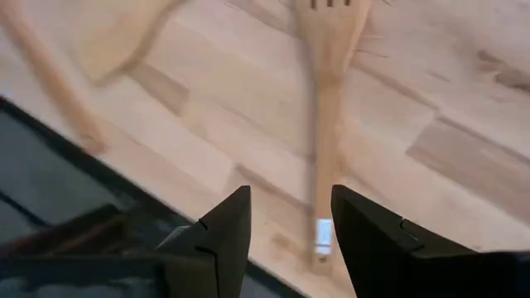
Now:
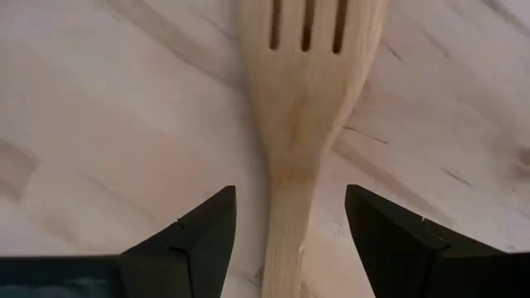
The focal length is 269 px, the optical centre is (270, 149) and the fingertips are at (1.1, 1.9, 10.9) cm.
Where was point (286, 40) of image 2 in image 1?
[319, 1]
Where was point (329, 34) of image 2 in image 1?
out of view
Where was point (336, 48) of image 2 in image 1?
[347, 2]
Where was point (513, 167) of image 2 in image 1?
[477, 64]
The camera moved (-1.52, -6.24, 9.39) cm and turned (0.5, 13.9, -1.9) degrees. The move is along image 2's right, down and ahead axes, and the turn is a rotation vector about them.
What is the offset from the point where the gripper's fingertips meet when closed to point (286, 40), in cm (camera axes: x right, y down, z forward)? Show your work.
In image 1: (319, 1)
Lens distortion: small, but the parallax is too slight for a reliable depth
Depth ≈ 11.0 cm
Right of the camera = (x - centre x) · depth / focal length = (286 - 270) · 11.0 / 269 = 0.7 cm
Down from the camera = (y - centre y) · depth / focal length = (40 - 149) · 11.0 / 269 = -4.5 cm
Offset = (right, down, depth) - fingertips = (0.7, -4.5, 11.0) - (1.1, 1.9, 10.9) = (-0.4, -6.4, 0.1) cm
If I closed now, would that point be between the fingertips? no
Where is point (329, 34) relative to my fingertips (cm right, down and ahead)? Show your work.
In image 1: out of view, so can't triangulate
Depth ≈ 10.7 cm
Right of the camera = (x - centre x) · depth / focal length = (329 - 270) · 10.7 / 269 = 2.3 cm
Down from the camera = (y - centre y) · depth / focal length = (34 - 149) · 10.7 / 269 = -4.6 cm
Offset = (right, down, depth) - fingertips = (2.3, -4.6, 10.7) - (1.1, 1.9, 10.9) = (1.2, -6.5, -0.2) cm
If I closed now, would that point be between the fingertips? no
